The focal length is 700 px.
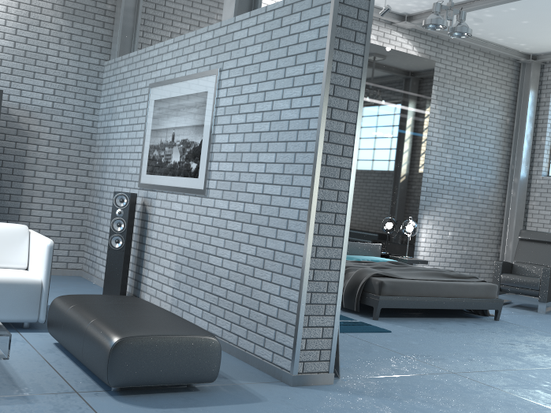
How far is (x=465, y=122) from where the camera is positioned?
11.2 meters

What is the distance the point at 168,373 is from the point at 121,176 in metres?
3.78

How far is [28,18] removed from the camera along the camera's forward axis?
7.62 m

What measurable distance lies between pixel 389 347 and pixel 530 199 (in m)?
6.78

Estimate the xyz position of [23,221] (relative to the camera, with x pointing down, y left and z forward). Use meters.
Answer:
(0.17, 2.79, 7.74)

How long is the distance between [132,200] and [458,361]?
10.5 feet

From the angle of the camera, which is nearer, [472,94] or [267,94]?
[267,94]

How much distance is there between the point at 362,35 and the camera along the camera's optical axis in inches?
174

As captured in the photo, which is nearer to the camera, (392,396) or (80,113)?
(392,396)

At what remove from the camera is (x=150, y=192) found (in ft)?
21.5

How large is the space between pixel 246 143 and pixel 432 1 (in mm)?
5392

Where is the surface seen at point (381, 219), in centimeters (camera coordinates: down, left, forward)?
(19, -155, 1024)

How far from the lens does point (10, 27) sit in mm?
7537

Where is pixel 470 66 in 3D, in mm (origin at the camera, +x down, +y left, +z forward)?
(-2245, -3124, 11202)

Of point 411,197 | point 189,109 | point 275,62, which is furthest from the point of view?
point 411,197

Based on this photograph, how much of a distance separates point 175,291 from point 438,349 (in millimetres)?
2312

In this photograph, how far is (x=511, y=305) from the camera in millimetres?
10028

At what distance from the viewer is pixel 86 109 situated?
8027 millimetres

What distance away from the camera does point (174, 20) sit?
8.52m

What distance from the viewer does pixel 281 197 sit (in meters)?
4.59

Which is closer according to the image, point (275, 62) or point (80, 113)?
point (275, 62)

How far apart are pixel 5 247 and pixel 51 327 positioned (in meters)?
1.16

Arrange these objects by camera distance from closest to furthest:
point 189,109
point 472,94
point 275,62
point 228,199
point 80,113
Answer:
point 275,62 < point 228,199 < point 189,109 < point 80,113 < point 472,94
